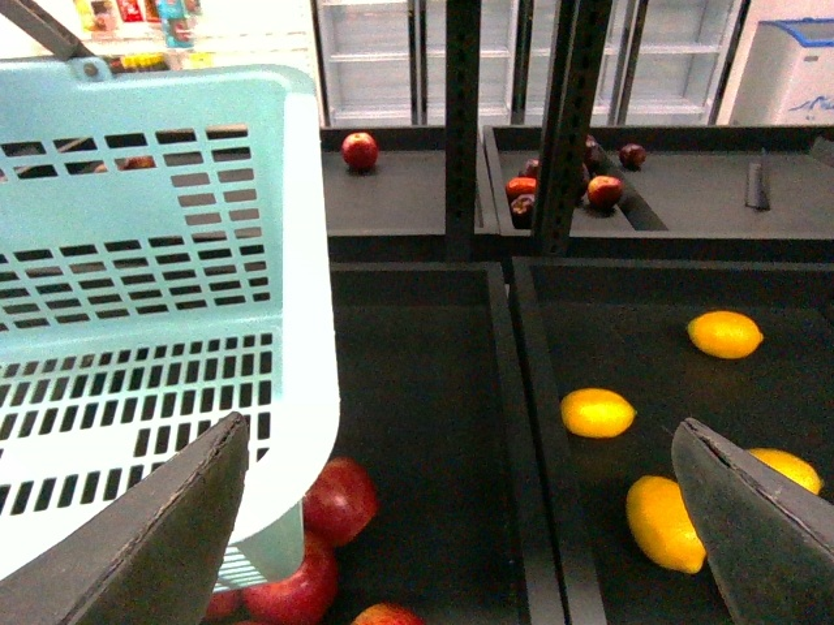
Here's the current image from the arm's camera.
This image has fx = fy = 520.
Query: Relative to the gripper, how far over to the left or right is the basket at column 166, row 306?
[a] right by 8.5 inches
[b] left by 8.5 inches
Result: b
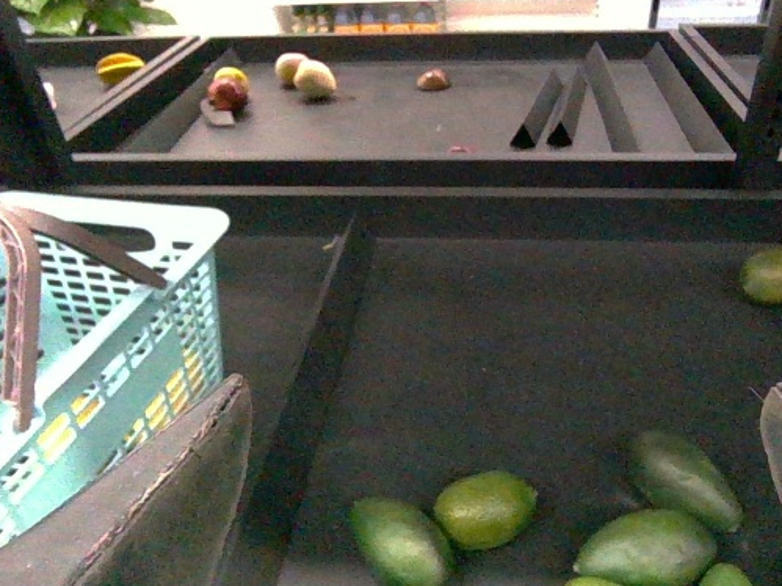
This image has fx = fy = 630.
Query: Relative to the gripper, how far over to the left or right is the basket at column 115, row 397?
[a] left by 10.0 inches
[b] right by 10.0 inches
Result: a
